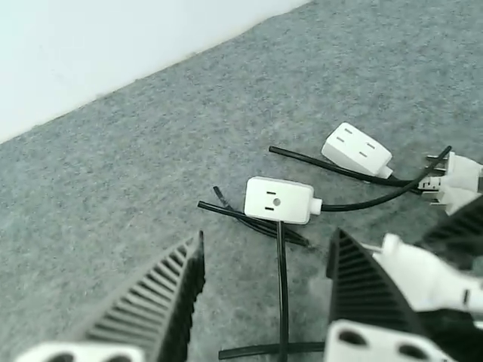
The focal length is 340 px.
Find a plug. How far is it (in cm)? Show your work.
Pixel: (272, 199)
Opposite edges: (245, 195), (321, 206)
Size in pixels = sqrt((321 - 245)**2 + (206 - 195)**2) = 77 px
Actual size ~ 5.6 cm
Distance = focal length * actual size / size in pixels = 340 * 5.6 / 77 = 24.7 cm
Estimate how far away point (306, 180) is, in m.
0.288
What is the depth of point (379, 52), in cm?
37.9
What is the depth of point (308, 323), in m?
0.221
